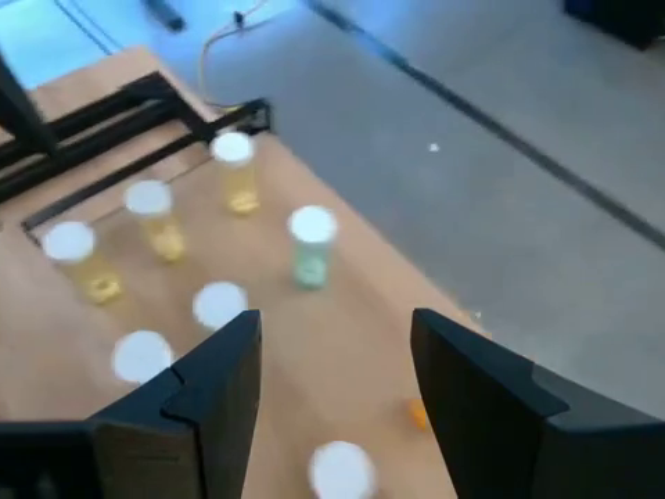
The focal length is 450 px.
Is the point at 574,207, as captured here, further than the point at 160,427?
Yes

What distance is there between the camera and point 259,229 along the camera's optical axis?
32.8 centimetres

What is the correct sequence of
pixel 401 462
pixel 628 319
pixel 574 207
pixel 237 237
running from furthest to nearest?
pixel 574 207 → pixel 628 319 → pixel 237 237 → pixel 401 462

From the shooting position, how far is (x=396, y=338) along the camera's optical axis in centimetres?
29.1

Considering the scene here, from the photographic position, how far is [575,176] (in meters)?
1.766

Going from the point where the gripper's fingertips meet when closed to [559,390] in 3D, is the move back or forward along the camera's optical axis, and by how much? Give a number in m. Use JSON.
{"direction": "back", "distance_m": 0.041}

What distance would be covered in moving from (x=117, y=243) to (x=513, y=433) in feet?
1.012

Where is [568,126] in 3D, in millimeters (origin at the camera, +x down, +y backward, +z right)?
(-505, -1908, 968)

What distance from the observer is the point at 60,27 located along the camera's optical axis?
2.095 metres

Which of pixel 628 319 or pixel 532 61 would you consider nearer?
pixel 628 319

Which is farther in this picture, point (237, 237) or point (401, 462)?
point (237, 237)

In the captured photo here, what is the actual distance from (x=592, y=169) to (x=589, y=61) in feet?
2.289

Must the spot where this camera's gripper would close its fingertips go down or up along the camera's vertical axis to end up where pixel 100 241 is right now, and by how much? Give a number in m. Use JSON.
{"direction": "up", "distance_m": 0.024}

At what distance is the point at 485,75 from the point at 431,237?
947 mm

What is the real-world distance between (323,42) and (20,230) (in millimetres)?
1938

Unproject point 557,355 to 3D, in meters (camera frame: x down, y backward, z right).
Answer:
(0.317, -1.385, 0.670)

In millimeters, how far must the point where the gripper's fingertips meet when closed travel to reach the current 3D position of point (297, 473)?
172

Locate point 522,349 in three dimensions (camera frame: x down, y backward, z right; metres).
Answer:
(0.302, -1.385, 0.569)

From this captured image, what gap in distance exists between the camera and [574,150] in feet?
6.027

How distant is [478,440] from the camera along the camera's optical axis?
77mm

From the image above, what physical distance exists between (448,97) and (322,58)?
0.597m

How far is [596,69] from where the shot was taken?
83.27 inches

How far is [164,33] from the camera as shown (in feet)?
6.878

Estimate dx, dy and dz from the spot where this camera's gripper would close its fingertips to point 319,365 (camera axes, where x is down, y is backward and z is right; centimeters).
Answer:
(5.3, -16.8, -1.1)

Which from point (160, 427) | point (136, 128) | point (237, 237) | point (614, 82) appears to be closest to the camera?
point (160, 427)

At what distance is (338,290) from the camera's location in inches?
12.07

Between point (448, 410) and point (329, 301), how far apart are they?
0.707 ft
